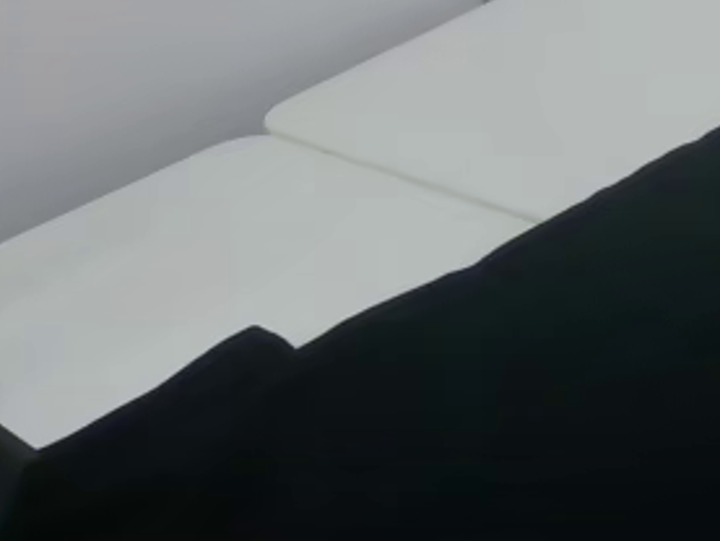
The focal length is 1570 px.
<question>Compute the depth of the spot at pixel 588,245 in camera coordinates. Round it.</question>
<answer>0.63 m</answer>
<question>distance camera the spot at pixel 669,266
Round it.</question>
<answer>0.60 m</answer>
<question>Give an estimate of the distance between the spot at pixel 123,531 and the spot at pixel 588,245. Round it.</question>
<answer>0.22 m</answer>
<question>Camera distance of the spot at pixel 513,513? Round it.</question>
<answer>0.48 m</answer>
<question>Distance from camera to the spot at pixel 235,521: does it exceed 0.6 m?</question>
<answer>no</answer>
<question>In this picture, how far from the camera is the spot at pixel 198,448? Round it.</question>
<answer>0.55 m</answer>
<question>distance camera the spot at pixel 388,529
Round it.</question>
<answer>0.49 m</answer>
